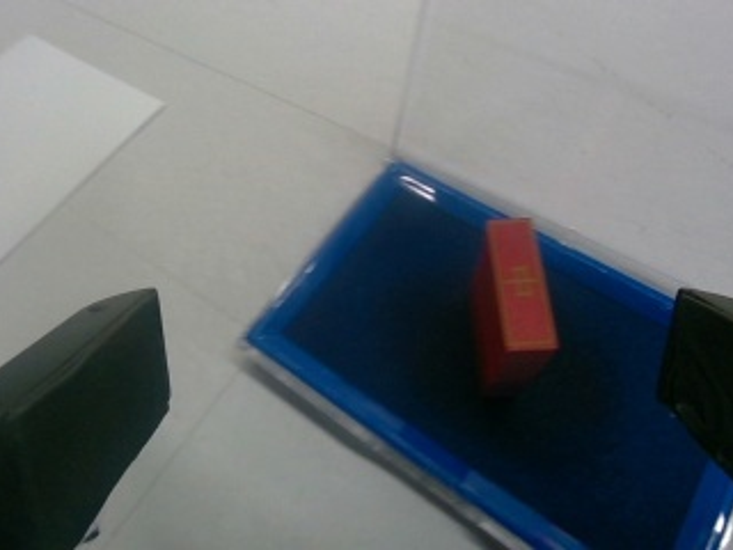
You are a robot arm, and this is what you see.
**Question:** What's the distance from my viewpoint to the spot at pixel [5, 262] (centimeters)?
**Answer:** 19.6 centimeters from the camera.

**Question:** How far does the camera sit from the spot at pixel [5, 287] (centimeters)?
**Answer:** Close to 19.0 centimeters.

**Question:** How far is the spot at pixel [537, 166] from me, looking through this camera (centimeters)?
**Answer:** Somewhere near 19.4 centimeters.

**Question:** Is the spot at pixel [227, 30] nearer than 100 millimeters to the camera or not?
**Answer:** nope

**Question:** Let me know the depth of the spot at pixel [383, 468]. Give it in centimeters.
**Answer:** 14.9 centimeters.

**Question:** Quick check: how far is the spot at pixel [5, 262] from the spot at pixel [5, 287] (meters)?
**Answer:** 0.012 meters or so.

